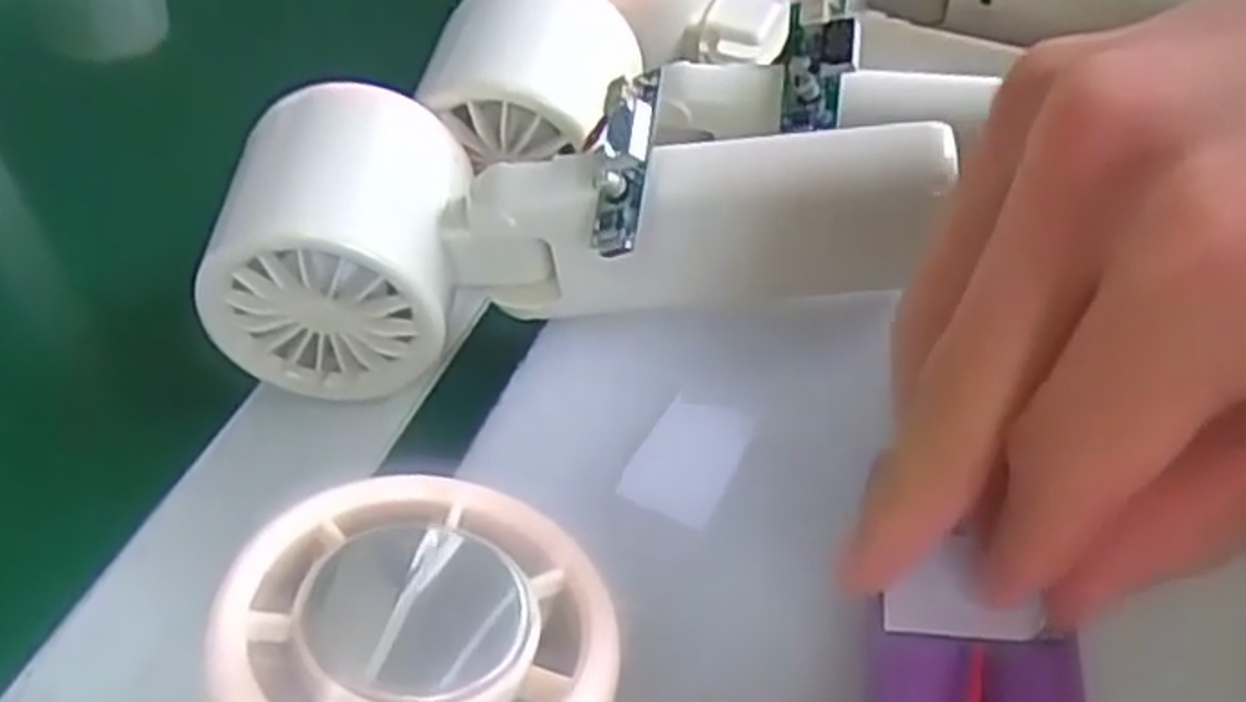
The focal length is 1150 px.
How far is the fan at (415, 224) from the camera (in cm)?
26.4
